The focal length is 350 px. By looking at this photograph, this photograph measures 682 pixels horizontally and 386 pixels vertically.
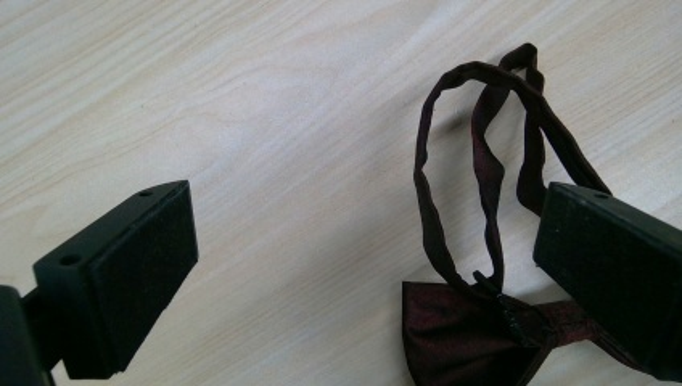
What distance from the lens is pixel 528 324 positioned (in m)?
0.141

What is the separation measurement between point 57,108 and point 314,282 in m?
0.155

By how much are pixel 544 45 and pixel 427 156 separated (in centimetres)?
7.4

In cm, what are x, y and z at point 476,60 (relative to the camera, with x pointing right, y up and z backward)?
(6.2, 6.1, -15.9)

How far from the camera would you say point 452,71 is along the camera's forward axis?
15.3cm

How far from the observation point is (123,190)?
16.6cm

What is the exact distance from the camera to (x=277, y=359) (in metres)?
0.153

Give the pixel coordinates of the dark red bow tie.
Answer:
[473,341]

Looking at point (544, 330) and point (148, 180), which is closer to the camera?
point (544, 330)

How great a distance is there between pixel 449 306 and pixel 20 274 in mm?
200

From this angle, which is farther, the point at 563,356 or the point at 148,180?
the point at 148,180

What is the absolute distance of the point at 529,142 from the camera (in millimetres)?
153

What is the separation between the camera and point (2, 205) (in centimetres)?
17.0

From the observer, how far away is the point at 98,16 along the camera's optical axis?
0.176m

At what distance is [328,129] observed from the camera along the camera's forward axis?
6.35 inches

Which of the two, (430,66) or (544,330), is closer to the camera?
(544,330)

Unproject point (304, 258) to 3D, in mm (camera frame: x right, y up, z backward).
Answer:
(-16, -29, -156)

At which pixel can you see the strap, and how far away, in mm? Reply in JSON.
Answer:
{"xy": [483, 161], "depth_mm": 150}
